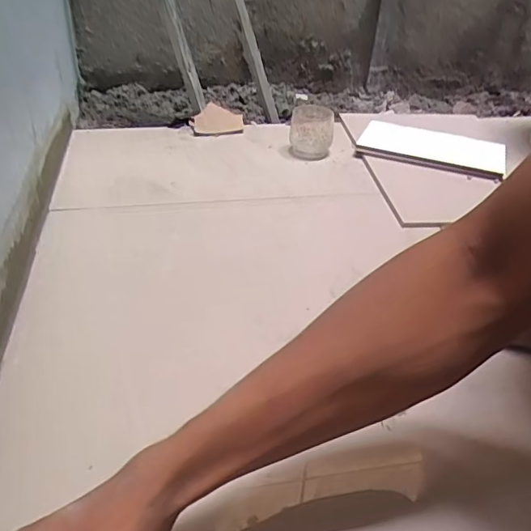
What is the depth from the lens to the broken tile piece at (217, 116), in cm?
95.8
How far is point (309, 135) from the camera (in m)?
0.841
